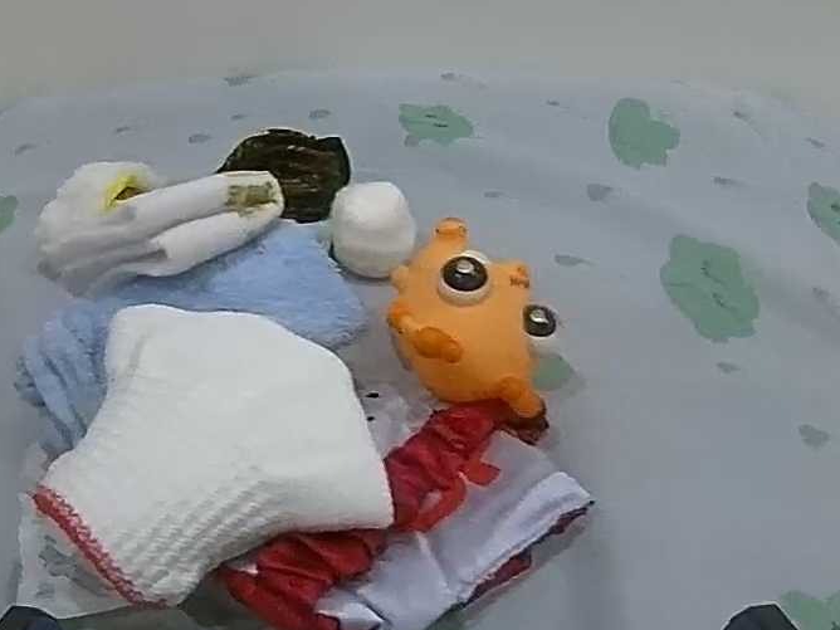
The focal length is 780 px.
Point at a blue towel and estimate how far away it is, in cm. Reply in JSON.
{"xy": [272, 287], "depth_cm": 25.3}
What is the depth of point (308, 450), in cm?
19.7
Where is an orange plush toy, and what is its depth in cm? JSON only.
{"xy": [475, 325], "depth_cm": 23.9}
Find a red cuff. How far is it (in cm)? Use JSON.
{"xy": [89, 546], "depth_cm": 17.4}
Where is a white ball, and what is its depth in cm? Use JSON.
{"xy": [372, 219], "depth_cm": 32.4}
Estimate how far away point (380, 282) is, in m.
0.342
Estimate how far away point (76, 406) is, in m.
0.229
